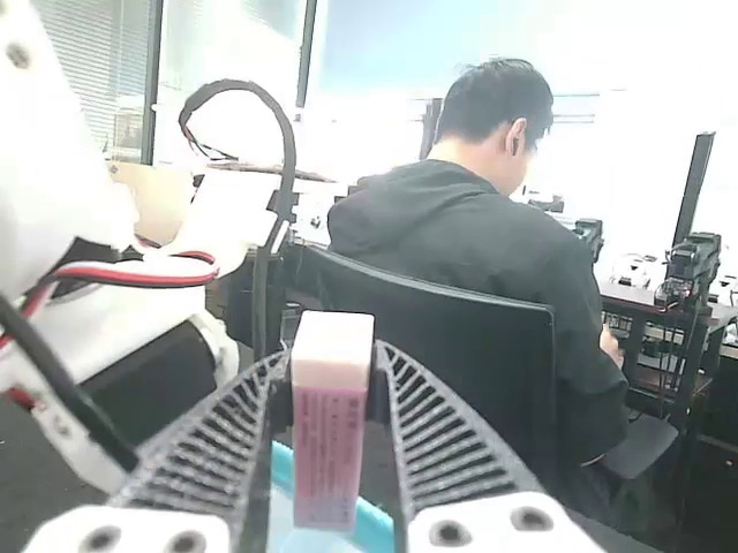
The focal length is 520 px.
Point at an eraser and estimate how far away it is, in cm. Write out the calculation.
Pixel: (331, 432)
Edges: (293, 417), (364, 424)
Size in the image = √((364 - 293)² + (424 - 417)²) = 71 px
Real size ≈ 1.7 cm
Depth = focal length × real size / size in the image = 520 × 1.7 / 71 = 12.5 cm
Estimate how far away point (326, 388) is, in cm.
11.9
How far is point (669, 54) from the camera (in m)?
2.122
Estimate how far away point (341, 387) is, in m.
0.119
